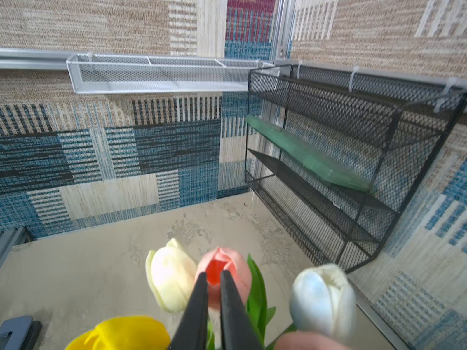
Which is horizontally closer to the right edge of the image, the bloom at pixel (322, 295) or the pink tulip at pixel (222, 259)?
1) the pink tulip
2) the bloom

2) the bloom

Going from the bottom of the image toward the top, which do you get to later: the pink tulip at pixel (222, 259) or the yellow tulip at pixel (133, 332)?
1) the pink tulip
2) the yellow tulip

1) the pink tulip

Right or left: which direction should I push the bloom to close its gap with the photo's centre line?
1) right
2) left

2) left

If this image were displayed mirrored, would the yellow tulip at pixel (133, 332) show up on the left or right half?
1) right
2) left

1) right

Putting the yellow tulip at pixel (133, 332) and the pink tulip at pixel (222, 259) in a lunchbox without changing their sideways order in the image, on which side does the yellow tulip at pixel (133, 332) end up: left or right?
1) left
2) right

1) left

